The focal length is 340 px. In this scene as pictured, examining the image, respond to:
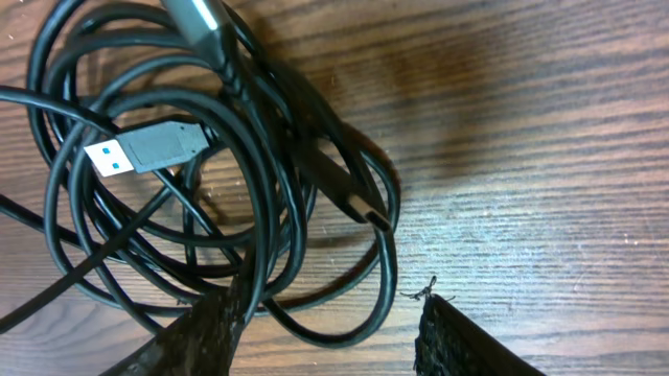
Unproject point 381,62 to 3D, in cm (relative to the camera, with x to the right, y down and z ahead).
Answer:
(1.6, -3.9, 10.7)

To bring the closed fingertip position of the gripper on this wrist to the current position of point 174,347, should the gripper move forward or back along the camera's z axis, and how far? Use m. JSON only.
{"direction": "back", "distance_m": 0.033}

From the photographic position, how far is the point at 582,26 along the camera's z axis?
0.089 m

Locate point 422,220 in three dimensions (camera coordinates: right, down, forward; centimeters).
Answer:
(3.4, 1.3, 12.6)

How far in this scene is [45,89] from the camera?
12.1cm

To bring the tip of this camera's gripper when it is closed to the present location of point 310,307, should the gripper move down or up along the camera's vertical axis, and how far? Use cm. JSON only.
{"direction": "down", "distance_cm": 2.2}

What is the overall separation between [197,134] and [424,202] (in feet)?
0.276

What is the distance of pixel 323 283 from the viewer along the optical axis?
154mm

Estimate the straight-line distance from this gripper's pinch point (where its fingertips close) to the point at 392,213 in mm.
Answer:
45

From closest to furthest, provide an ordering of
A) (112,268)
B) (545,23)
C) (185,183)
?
(545,23)
(185,183)
(112,268)

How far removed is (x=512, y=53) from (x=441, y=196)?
0.163 ft

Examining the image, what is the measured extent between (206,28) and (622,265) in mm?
144

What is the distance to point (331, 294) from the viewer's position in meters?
0.152

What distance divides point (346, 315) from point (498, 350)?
10.3cm

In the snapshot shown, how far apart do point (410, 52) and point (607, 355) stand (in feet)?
0.444

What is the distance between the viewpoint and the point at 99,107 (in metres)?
0.120

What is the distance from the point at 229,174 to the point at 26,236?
16.3 cm

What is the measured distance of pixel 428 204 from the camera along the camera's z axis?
0.123 metres

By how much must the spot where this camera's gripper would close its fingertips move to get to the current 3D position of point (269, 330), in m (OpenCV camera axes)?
(-0.033, 0.042, 0.084)

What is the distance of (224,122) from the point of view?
0.341 ft

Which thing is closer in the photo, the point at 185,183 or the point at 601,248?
the point at 601,248

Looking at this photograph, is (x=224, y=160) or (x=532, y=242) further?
(x=224, y=160)

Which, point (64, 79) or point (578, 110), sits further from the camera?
point (64, 79)

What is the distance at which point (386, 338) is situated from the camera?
0.517 ft

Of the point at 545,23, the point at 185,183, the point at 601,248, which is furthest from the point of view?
the point at 185,183

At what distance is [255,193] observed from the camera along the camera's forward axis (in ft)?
0.341

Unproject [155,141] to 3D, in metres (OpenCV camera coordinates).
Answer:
(-0.061, -0.016, 0.118)
